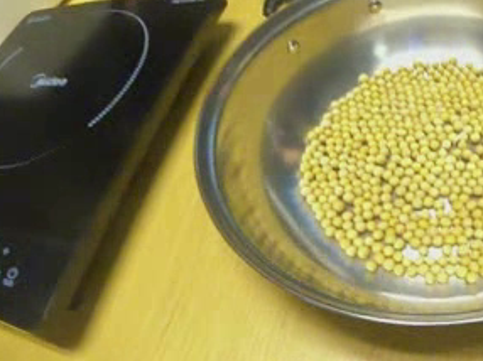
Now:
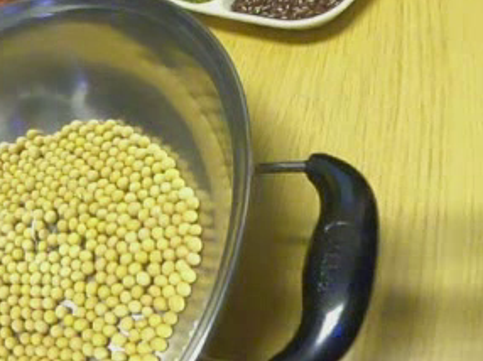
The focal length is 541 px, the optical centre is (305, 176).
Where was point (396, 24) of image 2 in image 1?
out of view
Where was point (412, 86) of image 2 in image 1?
out of view
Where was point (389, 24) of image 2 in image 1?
out of view
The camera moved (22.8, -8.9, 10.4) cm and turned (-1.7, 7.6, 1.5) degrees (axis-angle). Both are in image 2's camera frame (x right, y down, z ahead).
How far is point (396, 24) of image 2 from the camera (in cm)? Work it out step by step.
Match in image 1: out of view, so can't triangulate
Estimated depth ~ 30.7 cm
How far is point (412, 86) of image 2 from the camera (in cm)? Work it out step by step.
Match in image 1: out of view, so can't triangulate
Estimated depth ~ 27.7 cm
